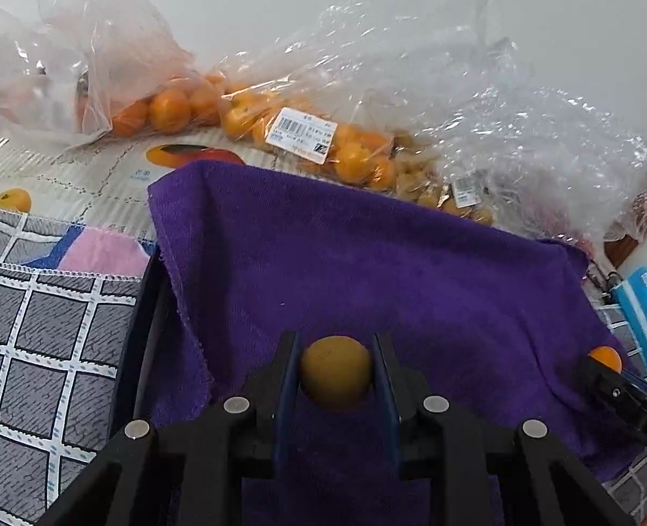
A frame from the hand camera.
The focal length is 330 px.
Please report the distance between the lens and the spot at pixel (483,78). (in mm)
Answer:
270 mm
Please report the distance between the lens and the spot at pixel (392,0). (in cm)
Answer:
20.7 cm
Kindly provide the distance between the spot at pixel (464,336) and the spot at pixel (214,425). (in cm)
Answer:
17.5 cm
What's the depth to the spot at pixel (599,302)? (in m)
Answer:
0.290 m
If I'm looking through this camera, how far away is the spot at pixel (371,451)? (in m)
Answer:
0.130 m
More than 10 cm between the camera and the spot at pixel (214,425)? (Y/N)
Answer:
N
